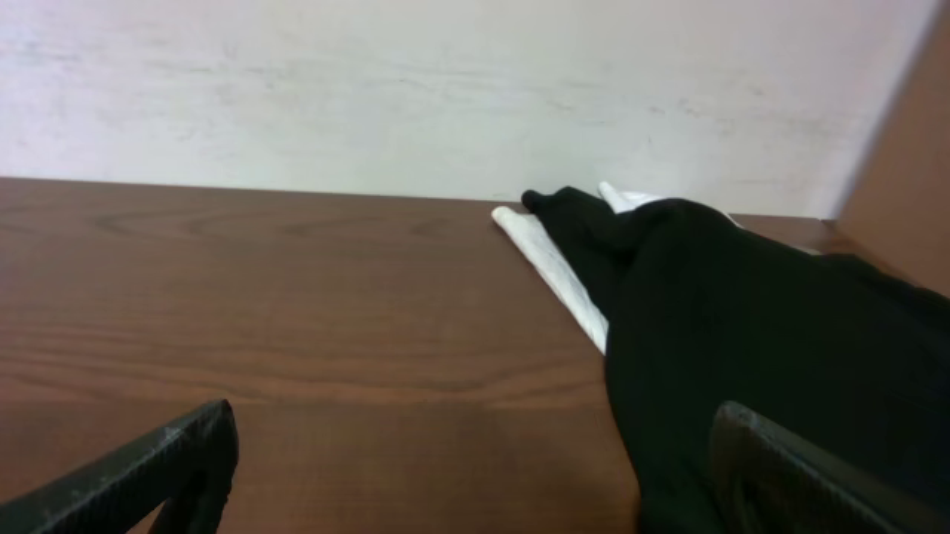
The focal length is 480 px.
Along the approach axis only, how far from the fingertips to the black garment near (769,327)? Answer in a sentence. Along the tool axis, the black garment near (769,327) sits beyond the tool tip by 24.7 centimeters.
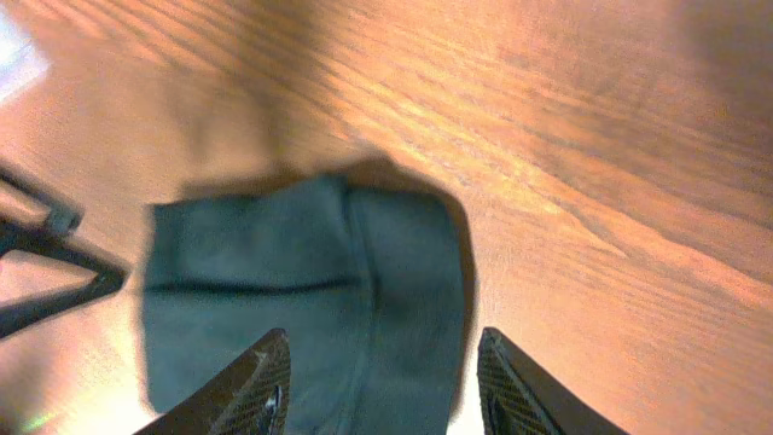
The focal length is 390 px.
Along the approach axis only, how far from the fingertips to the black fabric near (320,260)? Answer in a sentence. Along the tool axis, the black fabric near (320,260) sits beyond the tool tip by 16.5 centimeters.
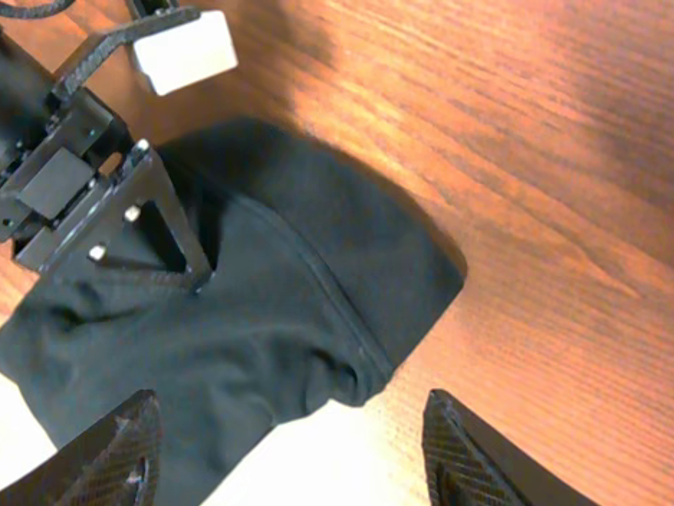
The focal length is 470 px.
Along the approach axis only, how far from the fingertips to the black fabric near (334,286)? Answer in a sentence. Along the tool axis, the black fabric near (334,286) sits beyond the tool tip by 16.6 centimeters.
